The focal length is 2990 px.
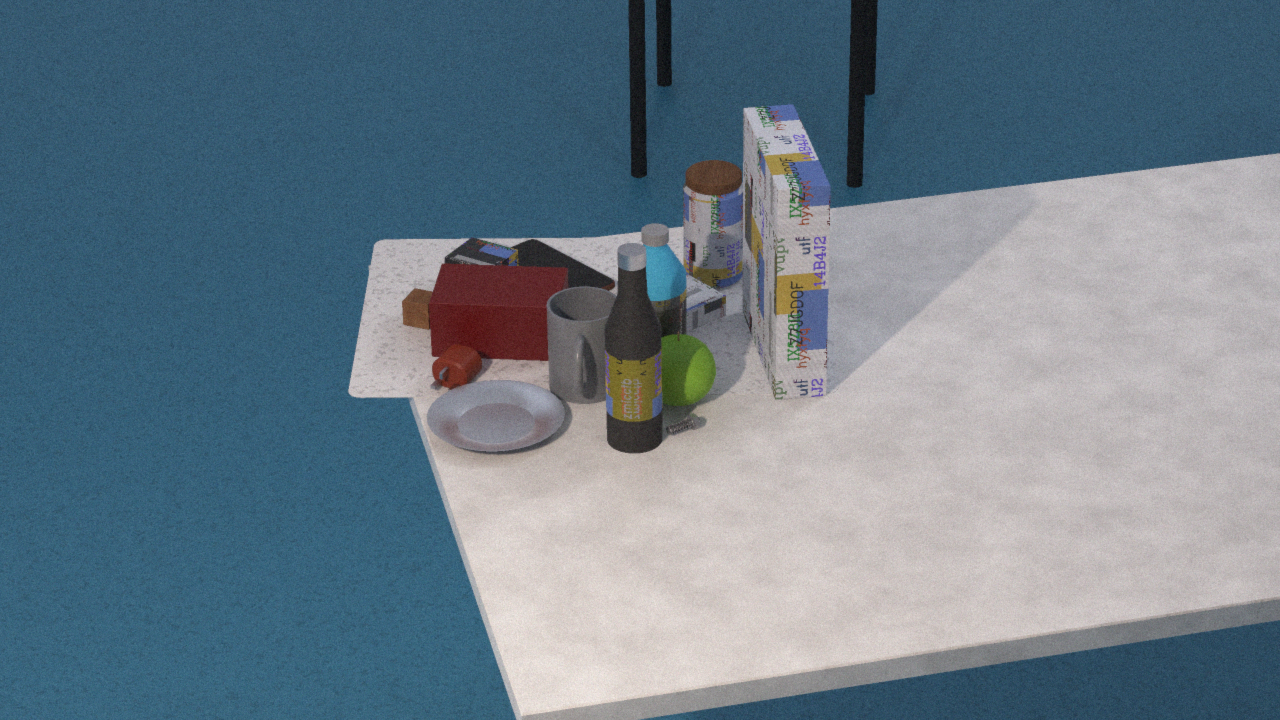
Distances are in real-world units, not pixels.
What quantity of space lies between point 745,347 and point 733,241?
0.505ft

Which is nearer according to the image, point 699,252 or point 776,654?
point 776,654

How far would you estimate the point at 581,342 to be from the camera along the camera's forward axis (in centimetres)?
323.0

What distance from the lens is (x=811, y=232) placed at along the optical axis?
10.474 ft

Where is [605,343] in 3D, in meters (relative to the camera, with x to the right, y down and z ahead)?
(-0.036, -0.017, 3.160)

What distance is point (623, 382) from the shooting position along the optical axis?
3.159m

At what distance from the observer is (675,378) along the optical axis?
127.47 inches

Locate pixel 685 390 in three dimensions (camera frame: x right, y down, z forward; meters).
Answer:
(0.049, 0.033, 3.244)

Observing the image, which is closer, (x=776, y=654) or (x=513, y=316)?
(x=776, y=654)

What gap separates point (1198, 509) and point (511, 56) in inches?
112.22

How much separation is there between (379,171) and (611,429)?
86.05 inches

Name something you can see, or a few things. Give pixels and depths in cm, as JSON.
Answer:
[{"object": "plate", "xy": [495, 415], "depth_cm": 326.3}, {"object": "plug", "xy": [456, 367], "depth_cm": 330.1}]

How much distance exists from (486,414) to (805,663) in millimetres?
563

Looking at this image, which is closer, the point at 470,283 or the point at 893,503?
the point at 893,503

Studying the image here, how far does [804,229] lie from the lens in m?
3.189

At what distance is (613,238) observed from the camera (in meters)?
3.625

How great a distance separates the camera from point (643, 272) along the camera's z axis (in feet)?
10.219

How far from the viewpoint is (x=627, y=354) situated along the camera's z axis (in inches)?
123.62
